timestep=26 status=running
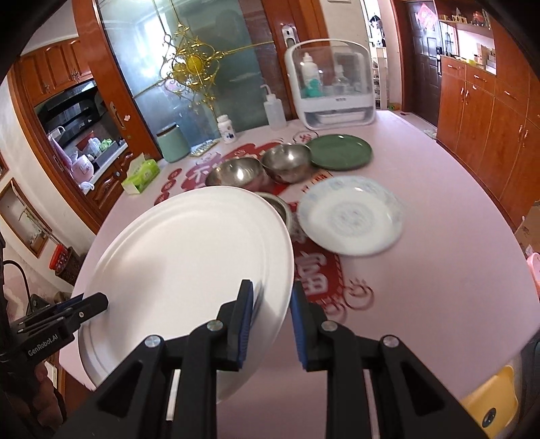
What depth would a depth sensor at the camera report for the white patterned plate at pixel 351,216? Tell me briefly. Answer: About 334 mm from the camera.
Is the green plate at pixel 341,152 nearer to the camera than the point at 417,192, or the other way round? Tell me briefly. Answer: The point at 417,192 is closer.
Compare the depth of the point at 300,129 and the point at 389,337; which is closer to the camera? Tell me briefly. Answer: That's the point at 389,337.
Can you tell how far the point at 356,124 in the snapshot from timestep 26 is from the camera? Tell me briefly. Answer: Estimated at 566 mm.
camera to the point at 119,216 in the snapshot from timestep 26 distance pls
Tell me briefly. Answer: 565 mm or so.
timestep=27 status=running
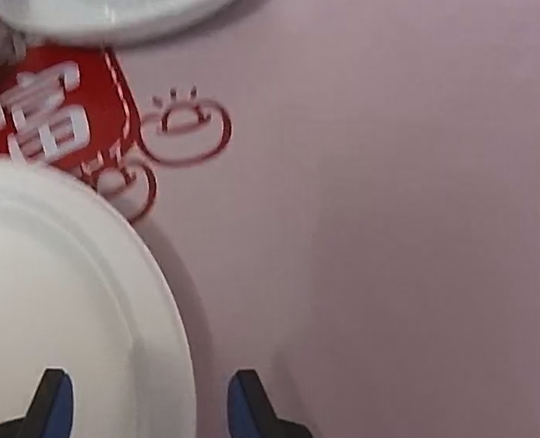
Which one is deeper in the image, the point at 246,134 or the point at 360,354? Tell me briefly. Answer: The point at 246,134, it's more distant.
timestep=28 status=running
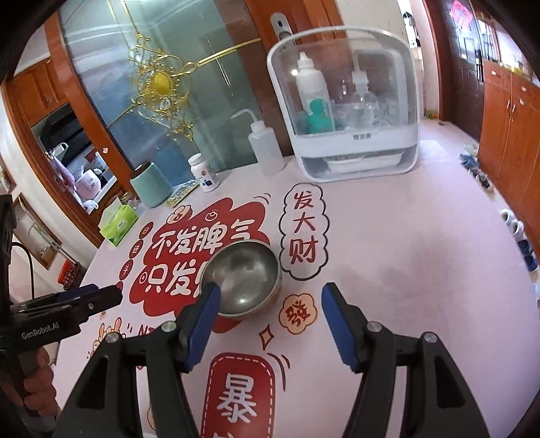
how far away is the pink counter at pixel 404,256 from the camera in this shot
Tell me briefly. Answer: Approximately 247 mm.
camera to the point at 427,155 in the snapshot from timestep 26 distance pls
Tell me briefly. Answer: Close to 404 mm.
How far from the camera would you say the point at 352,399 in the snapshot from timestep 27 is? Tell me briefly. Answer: Looks like 159 mm.
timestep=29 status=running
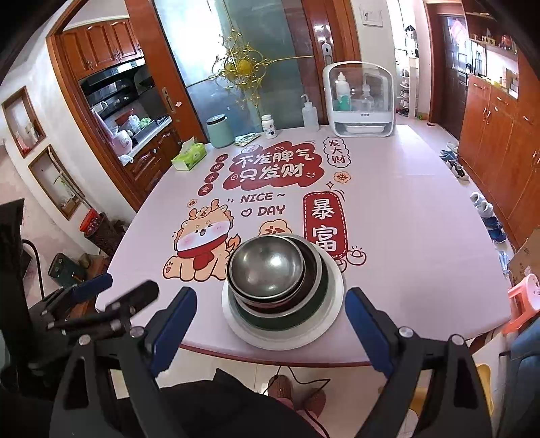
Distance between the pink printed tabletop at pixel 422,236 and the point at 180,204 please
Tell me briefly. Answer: They're about 709 mm apart.
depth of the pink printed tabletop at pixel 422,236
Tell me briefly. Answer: Approximately 375 mm.
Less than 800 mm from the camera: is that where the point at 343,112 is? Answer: Yes.
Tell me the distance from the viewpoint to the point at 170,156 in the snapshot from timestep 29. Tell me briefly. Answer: Around 1822 mm.
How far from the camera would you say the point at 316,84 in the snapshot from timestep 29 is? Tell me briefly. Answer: 700 mm or so.
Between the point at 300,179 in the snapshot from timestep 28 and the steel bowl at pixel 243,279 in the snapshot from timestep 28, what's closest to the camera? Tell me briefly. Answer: The steel bowl at pixel 243,279 in the snapshot from timestep 28 is in front.
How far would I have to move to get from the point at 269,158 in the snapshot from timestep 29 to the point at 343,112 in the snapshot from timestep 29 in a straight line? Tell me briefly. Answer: Roughly 320 mm.
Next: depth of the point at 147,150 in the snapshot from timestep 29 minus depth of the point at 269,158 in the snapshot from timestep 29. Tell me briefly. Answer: About 799 mm further away.
